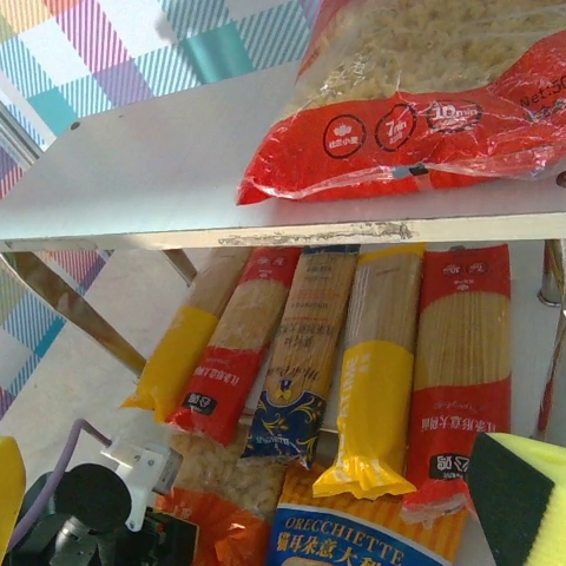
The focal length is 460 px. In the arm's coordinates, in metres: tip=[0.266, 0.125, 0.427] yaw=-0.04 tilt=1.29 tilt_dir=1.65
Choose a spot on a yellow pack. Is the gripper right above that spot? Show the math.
Yellow pack: at (366, 471)
Spot straight below the gripper: (335, 555)
Offset right in the image ≈ -0.019 m, ignoring height (the point only appears right of the landing spot because of the viewpoint)
Offset up in the image ≈ 0.127 m
Image right, in the arm's axes = (cos(yaw), sin(yaw)) = (cos(-0.04), sin(-0.04)) = (0.999, -0.040)
Image up, in the arm's axes = (-sin(yaw), cos(yaw)) = (0.040, 0.999)
Move = offset right × image right + offset up × image up = -0.019 × (0.999, -0.040) + 0.127 × (0.040, 0.999) = (-0.014, 0.128) m
Target = tip + move = (0.266, 0.125) + (-0.014, 0.128) = (0.252, 0.253) m
Distance to move = √((-0.014)² + 0.128²) = 0.129 m
Lined up (within 0.02 m)? 0.129 ≥ 0.02, so no
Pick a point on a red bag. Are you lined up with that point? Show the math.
Red bag: at (405, 142)
Spot straight below the gripper: (335, 555)
Offset right in the image ≈ 0.064 m
Offset up in the image ≈ 0.150 m
Image right, in the arm's axes = (cos(yaw), sin(yaw)) = (cos(-0.04), sin(-0.04)) = (0.999, -0.040)
Image up, in the arm's axes = (-sin(yaw), cos(yaw)) = (0.040, 0.999)
Move = offset right × image right + offset up × image up = 0.064 × (0.999, -0.040) + 0.150 × (0.040, 0.999) = (0.070, 0.147) m
Target = tip + move = (0.266, 0.125) + (0.070, 0.147) = (0.336, 0.272) m
Distance to move = √(0.070² + 0.147²) = 0.163 m
Lined up (within 0.02 m)? 0.163 ≥ 0.02, so no
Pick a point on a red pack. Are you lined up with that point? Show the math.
Red pack: at (462, 362)
Spot straight below the gripper: (335, 555)
Offset right in the image ≈ 0.086 m
Offset up in the image ≈ 0.211 m
Image right, in the arm's axes = (cos(yaw), sin(yaw)) = (cos(-0.04), sin(-0.04)) = (0.999, -0.040)
Image up, in the arm's axes = (-sin(yaw), cos(yaw)) = (0.040, 0.999)
Move = offset right × image right + offset up × image up = 0.086 × (0.999, -0.040) + 0.211 × (0.040, 0.999) = (0.094, 0.207) m
Target = tip + move = (0.266, 0.125) + (0.094, 0.207) = (0.360, 0.332) m
Distance to move = √(0.094² + 0.207²) = 0.227 m
Lined up (within 0.02 m)? 0.227 ≥ 0.02, so no
